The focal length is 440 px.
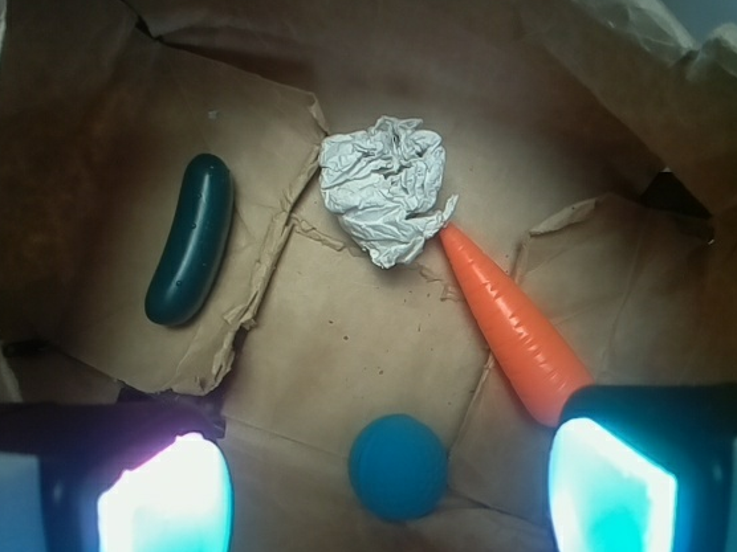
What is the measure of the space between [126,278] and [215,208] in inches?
2.15

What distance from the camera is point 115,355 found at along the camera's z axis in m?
0.185

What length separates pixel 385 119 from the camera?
0.179 m

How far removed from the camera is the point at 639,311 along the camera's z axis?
0.176 meters

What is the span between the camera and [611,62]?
0.388 ft

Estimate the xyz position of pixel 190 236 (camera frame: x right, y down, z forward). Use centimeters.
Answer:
(-7.0, -1.6, 16.9)

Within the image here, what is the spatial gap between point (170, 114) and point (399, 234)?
0.389 ft

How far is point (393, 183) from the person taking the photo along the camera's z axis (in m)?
0.158

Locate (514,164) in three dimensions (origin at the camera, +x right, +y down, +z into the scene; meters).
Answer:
(0.062, -0.047, 0.184)

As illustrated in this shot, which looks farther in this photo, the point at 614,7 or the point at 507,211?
the point at 507,211

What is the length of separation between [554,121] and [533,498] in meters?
0.156

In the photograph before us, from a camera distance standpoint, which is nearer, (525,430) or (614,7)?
(614,7)

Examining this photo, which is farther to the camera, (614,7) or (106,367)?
(106,367)

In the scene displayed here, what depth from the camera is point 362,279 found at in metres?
0.186

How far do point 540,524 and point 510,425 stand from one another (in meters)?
0.045

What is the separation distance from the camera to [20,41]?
0.412ft

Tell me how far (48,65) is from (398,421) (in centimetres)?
18.4

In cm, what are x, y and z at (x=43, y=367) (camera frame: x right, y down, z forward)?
(-14.0, 3.9, 17.7)

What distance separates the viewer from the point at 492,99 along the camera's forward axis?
0.179 m

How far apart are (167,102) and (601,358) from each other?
21.6 centimetres

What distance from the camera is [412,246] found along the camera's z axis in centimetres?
16.0
